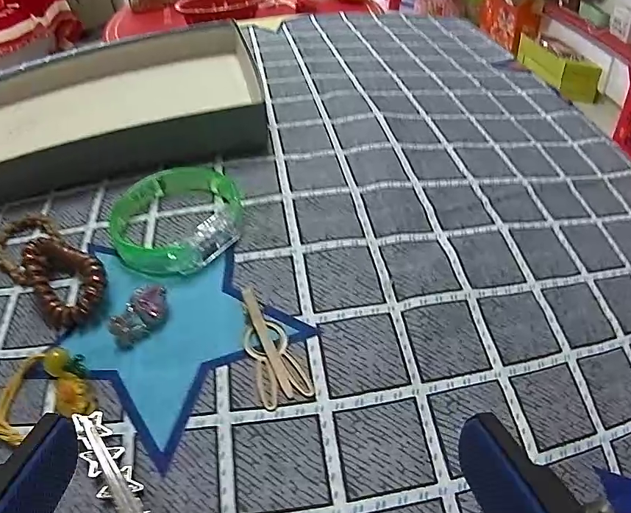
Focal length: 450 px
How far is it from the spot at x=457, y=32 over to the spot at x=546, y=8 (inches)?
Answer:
Around 75.0 in
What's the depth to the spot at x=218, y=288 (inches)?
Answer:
Around 8.4 in
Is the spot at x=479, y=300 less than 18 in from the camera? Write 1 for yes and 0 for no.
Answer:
1
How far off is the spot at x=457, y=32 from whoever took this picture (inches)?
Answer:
Around 19.6 in
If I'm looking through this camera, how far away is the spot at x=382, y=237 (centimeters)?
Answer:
Around 23.7 cm
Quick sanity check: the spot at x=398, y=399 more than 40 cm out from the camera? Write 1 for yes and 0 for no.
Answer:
0
